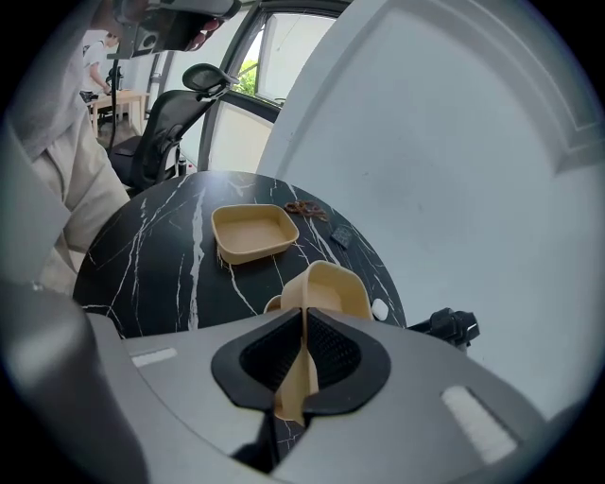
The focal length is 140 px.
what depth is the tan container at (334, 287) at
149mm
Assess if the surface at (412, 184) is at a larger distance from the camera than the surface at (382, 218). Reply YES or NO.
NO
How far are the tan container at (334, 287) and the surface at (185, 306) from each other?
208mm
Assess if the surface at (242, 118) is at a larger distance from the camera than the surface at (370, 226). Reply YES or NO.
YES
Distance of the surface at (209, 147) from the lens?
1063mm
